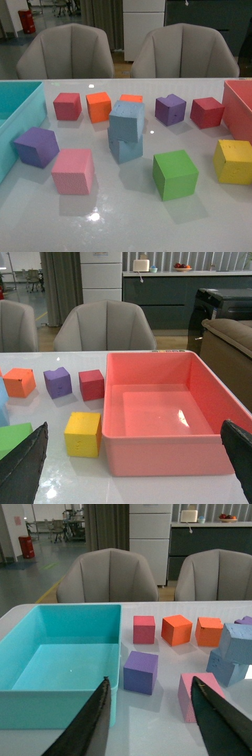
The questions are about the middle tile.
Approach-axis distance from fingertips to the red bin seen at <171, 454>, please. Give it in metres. 0.150 metres.
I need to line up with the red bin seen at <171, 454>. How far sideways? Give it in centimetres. 9.1 centimetres right.
